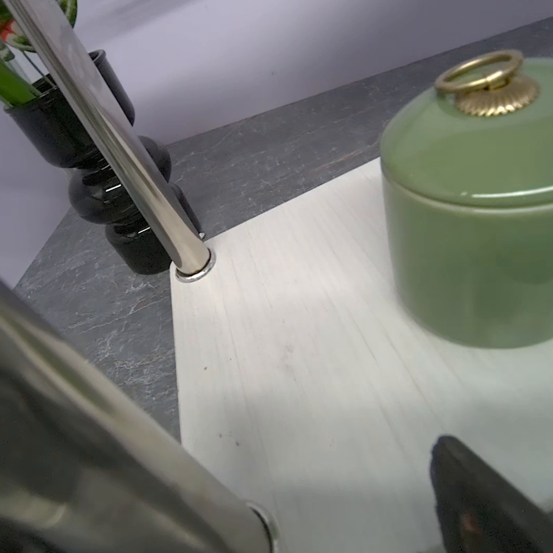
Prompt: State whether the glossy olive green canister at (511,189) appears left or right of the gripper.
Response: right

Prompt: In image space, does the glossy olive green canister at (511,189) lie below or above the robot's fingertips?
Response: above

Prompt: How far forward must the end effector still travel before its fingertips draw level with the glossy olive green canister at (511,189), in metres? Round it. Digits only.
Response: 0.03

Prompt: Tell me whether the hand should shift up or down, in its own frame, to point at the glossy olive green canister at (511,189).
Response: up

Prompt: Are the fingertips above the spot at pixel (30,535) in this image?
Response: yes

